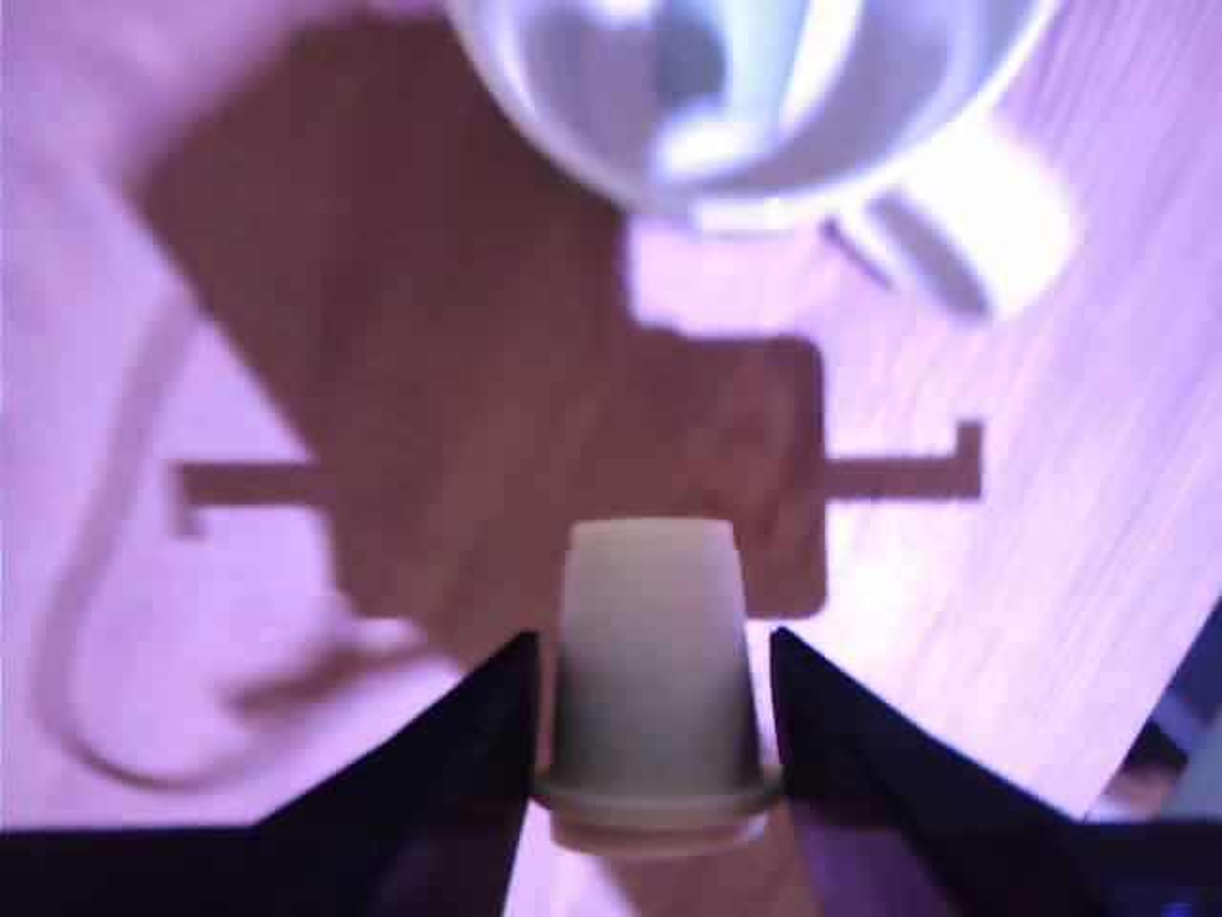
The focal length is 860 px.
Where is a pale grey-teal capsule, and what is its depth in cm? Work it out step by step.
Position in the image: (650, 677)
Endpoints: (656, 518), (656, 856)
Size in the image = 856 - 518 = 338 px
Actual size ≈ 4.4 cm
Depth = focal length · actual size / size in the image = 860 · 4.4 / 338 = 11.2 cm
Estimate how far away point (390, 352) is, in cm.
19.9
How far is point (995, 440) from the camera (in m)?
0.193
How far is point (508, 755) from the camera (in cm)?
10.5
